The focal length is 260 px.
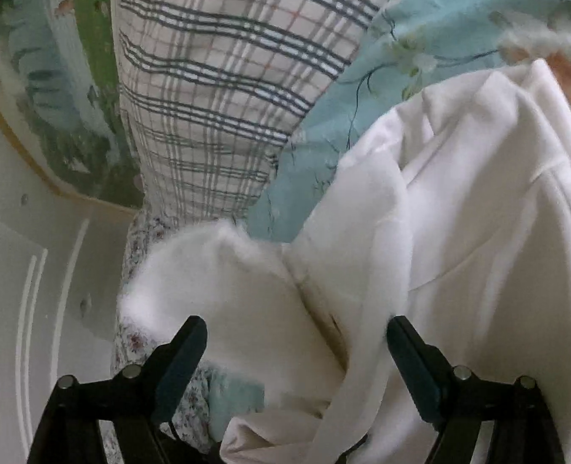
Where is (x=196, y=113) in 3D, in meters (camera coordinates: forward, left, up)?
(0.353, 0.138, 0.184)

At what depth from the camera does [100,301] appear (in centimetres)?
206.7

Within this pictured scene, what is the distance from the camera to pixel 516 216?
0.083 metres

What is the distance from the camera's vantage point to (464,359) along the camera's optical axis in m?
0.097

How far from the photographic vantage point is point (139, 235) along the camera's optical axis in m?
0.836

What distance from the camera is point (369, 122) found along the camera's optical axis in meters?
0.228

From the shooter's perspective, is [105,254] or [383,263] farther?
[105,254]

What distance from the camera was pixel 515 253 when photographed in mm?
81

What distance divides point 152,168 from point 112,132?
1.571 ft

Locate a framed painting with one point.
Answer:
(67,110)

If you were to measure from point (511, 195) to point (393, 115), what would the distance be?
3.90 inches

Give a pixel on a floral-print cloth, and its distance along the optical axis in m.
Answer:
[130,338], 0.648 m

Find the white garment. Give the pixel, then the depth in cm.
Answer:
[488,232], 10.1 cm

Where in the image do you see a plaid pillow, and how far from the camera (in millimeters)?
[223,89], 311 millimeters

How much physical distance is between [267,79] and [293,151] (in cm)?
12.2

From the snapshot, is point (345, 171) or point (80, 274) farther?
point (80, 274)

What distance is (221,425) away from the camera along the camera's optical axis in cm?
59.8

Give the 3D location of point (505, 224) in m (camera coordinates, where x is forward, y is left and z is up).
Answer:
(0.090, -0.105, 0.005)

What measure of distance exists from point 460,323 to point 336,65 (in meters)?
0.288

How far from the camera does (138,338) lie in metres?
0.656

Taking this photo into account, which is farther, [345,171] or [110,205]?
[110,205]
